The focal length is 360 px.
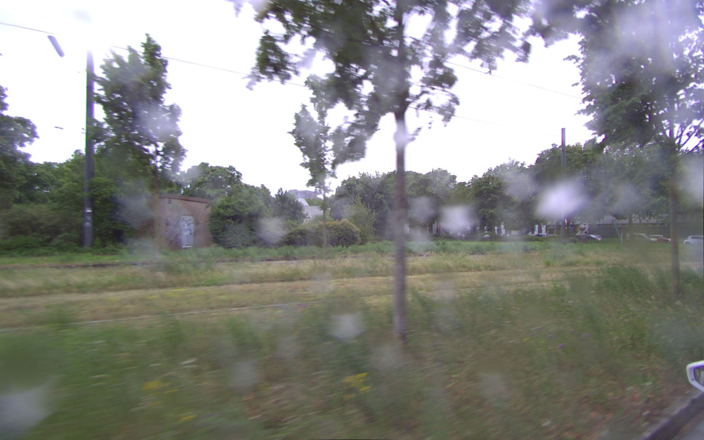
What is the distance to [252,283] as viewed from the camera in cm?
982

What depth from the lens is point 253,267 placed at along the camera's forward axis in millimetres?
11657

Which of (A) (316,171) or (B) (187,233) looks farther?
(B) (187,233)

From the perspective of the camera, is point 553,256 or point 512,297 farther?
point 553,256

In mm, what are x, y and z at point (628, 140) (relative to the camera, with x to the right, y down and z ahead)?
(4954, -1421, 6525)

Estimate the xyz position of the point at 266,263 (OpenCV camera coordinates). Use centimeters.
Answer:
(-312, 140, 1278)

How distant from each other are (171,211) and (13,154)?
351 inches

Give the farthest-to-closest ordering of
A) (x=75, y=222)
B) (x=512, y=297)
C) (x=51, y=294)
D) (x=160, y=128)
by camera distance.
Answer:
(x=75, y=222)
(x=160, y=128)
(x=51, y=294)
(x=512, y=297)

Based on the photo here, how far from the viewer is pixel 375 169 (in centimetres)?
5053

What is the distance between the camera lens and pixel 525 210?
170ft

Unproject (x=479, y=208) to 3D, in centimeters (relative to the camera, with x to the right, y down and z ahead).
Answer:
(1613, -184, 4676)

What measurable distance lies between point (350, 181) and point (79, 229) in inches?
1253

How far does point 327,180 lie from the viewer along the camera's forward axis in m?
14.3

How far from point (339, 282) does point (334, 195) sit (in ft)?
133

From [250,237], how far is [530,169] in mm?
36654

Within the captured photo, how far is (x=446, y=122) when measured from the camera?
368 cm

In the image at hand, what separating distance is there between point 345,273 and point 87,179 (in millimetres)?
16047

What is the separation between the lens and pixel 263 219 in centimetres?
2481

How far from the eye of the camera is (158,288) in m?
8.83

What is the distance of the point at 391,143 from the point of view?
3.62 metres

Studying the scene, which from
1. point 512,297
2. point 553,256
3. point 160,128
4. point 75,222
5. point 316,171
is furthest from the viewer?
point 75,222

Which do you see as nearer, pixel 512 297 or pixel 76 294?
pixel 512 297

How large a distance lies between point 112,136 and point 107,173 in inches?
465
